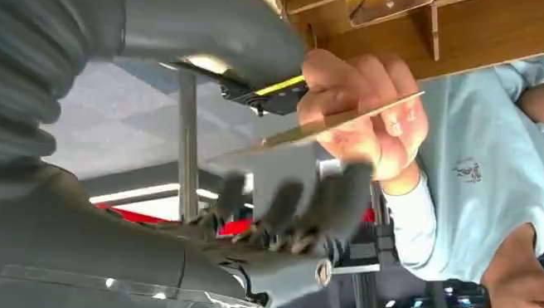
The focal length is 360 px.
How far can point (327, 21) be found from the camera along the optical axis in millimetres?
315

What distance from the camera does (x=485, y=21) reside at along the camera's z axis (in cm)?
28.1

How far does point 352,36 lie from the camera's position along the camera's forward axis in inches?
12.74

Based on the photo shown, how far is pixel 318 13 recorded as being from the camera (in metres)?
0.307

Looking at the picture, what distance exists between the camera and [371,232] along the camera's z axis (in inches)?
43.78

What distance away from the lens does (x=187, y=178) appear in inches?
58.99

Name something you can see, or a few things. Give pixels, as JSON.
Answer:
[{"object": "card", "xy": [335, 120]}]

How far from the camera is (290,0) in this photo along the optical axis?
26.4 cm

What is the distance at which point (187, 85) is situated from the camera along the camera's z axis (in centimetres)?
167.8
